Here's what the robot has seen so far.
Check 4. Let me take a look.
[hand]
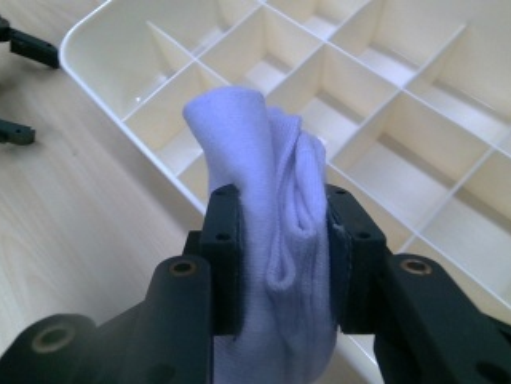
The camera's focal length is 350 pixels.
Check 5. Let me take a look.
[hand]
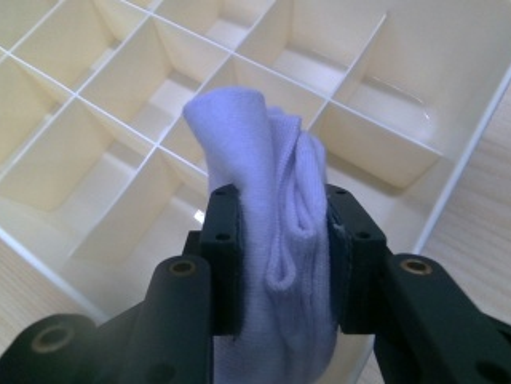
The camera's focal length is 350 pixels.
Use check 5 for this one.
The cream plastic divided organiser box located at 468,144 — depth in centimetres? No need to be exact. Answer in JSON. {"value_cm": 12}
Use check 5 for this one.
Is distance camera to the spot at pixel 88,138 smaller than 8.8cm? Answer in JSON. {"value": false}
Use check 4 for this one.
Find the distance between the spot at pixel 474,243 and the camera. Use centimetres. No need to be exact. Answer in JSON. {"value_cm": 21}
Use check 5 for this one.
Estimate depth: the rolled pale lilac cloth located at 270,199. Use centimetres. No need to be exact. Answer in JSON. {"value_cm": 9}
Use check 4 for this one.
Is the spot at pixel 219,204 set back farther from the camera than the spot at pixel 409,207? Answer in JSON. {"value": false}
